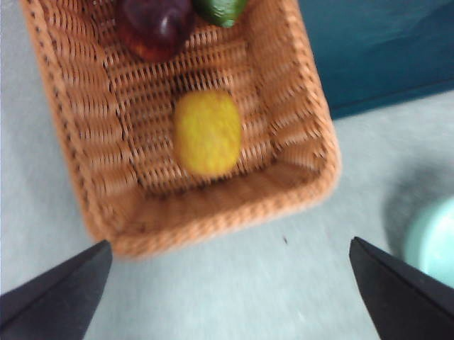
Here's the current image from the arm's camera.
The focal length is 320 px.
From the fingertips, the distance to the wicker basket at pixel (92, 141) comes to 17 cm.
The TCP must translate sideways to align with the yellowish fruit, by 2 cm left.
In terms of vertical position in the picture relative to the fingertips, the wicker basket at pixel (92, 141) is further up.
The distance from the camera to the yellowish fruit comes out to 25 cm.
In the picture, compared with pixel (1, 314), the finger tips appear higher.
